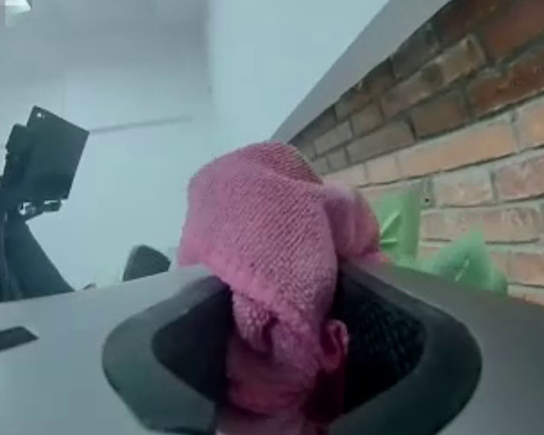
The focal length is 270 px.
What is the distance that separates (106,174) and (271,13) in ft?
7.780

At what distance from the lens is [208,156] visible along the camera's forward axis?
8.193ft

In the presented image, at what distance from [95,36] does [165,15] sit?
848 millimetres

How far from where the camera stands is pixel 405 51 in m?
0.368

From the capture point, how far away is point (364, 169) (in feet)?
2.044

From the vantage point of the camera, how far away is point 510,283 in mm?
326

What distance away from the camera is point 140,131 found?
236.6cm

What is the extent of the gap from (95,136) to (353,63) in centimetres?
270.1

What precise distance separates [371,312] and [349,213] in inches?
1.39

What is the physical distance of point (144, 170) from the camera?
2.395 m

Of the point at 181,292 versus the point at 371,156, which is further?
the point at 371,156

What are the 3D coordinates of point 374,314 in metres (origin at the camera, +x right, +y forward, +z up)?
(0.032, 0.087, -0.033)

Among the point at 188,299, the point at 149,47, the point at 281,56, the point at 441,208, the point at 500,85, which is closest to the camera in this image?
the point at 188,299

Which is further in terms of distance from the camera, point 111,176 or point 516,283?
point 111,176

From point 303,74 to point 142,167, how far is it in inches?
91.03

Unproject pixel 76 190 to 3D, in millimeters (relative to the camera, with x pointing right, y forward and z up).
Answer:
(-1836, 2294, 146)

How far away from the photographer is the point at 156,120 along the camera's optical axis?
7.822ft

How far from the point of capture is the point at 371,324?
9.0cm

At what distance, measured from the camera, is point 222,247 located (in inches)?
3.68

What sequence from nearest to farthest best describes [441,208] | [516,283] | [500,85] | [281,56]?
[500,85] → [516,283] → [441,208] → [281,56]

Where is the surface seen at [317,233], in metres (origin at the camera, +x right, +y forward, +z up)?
(0.015, 0.093, -0.006)

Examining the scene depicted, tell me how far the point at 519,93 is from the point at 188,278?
38.4cm

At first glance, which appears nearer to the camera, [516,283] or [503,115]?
[503,115]
